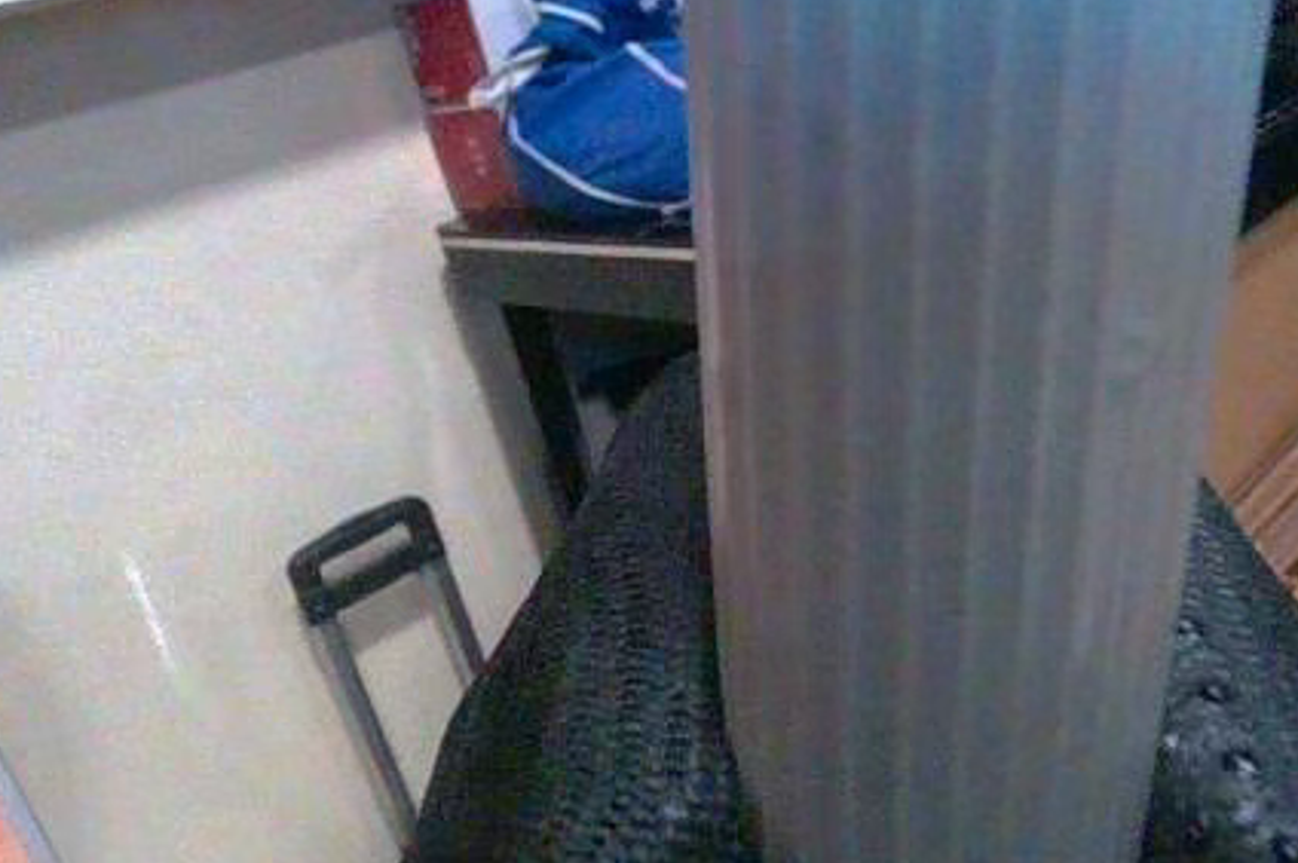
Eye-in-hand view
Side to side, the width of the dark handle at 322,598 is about 7.4 centimetres.
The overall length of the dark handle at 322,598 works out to 14.5 centimetres.
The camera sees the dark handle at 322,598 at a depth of 115.7 centimetres.
